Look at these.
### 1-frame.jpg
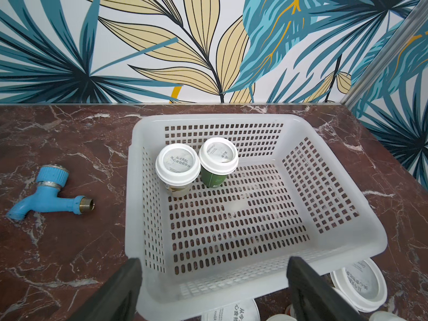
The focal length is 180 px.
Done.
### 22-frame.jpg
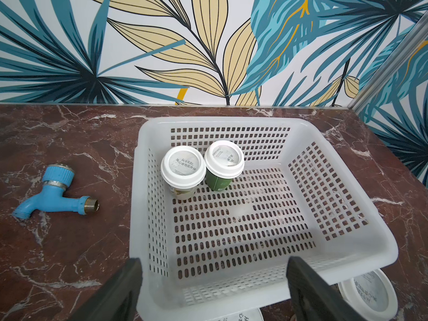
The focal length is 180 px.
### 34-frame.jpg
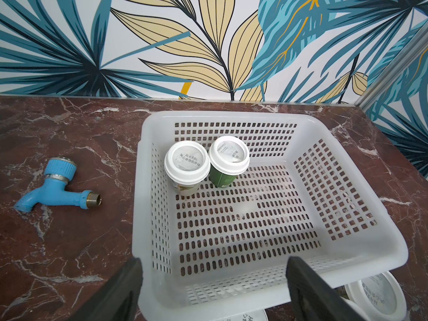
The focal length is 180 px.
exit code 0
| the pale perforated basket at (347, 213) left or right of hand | right |
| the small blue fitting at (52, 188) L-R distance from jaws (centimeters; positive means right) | -24.5 |
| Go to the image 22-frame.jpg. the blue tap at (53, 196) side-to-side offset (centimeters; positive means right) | -24.8 |
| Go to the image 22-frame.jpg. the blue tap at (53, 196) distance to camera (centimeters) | 28.1 |
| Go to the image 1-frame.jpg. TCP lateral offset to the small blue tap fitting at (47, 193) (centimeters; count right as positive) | -25.9 |
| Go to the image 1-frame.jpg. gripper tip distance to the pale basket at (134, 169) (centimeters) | 18.8 |
